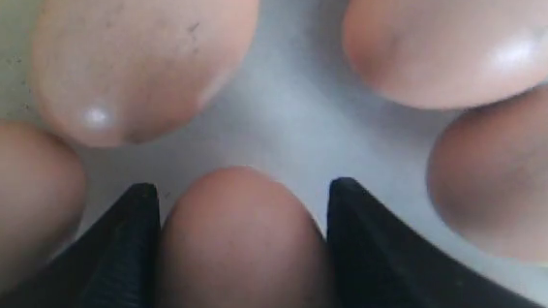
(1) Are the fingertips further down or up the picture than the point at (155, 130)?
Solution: down
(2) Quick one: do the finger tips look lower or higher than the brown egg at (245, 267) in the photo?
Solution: higher
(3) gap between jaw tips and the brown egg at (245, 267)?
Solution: roughly 2.8 centimeters
